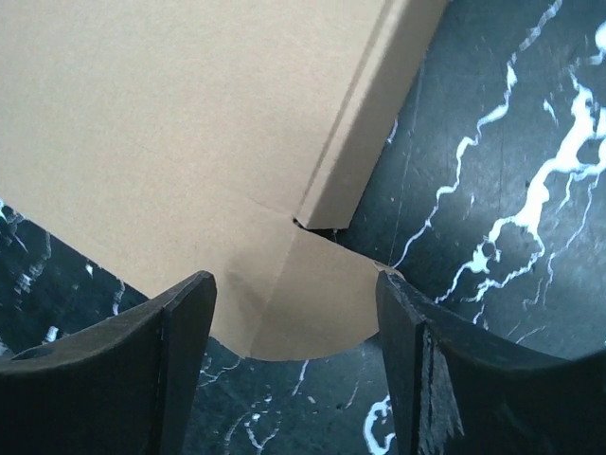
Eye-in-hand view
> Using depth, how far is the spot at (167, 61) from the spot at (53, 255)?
185 mm
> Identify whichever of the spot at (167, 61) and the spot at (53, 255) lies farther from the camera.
the spot at (53, 255)
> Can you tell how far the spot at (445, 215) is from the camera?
191 mm
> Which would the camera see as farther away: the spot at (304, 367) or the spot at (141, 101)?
the spot at (304, 367)
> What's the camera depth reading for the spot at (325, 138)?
148 mm
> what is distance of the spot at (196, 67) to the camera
168 mm
